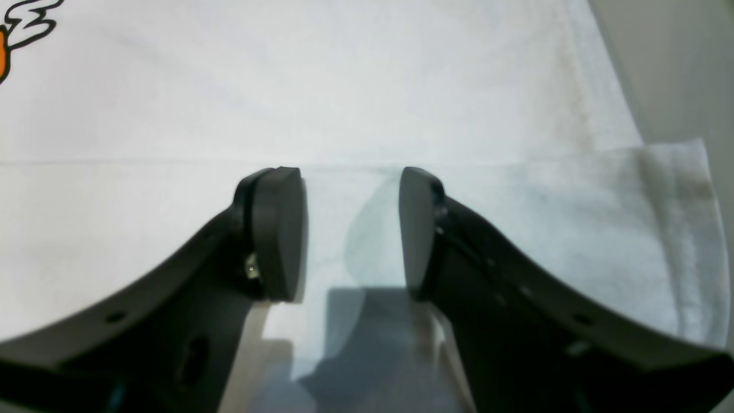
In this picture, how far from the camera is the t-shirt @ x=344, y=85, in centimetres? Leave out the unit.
14.8
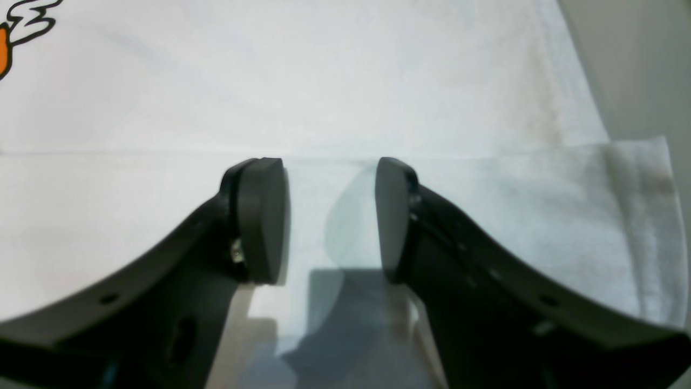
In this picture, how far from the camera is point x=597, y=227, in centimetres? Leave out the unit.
11.9
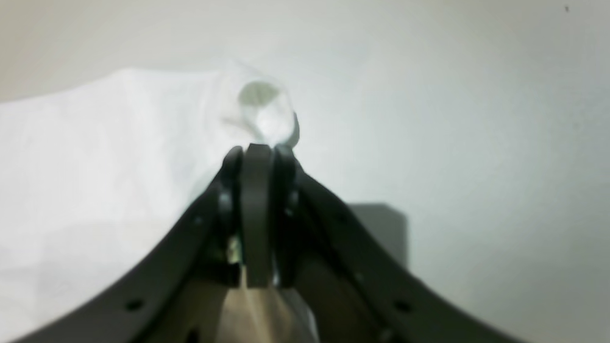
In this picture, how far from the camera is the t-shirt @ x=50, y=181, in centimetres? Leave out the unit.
12.2
